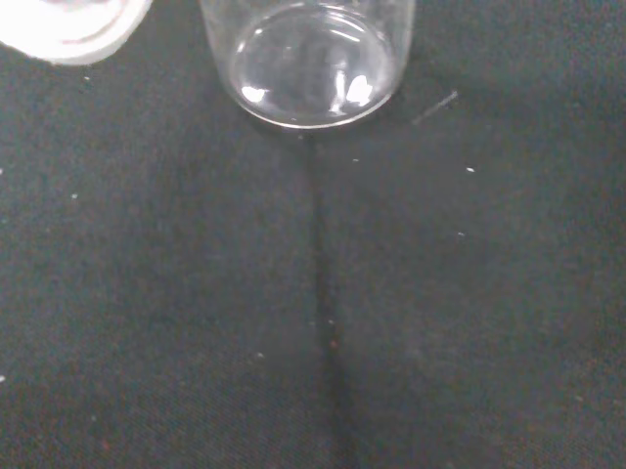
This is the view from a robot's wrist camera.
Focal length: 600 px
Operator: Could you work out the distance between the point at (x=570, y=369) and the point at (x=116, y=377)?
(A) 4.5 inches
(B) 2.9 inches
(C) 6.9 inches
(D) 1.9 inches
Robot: A
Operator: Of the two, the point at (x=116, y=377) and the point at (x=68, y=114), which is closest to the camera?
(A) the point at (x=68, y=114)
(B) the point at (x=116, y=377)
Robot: B
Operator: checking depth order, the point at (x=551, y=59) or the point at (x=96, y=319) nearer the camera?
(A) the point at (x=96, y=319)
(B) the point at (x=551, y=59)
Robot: A
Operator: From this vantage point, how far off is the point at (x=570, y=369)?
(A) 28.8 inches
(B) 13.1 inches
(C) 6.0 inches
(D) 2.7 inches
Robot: C
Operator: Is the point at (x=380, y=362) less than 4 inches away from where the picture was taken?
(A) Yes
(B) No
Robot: B
